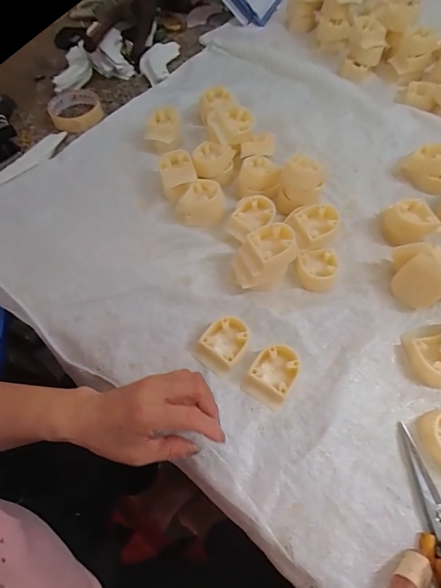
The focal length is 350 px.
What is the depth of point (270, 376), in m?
0.35
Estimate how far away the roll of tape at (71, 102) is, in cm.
57.2
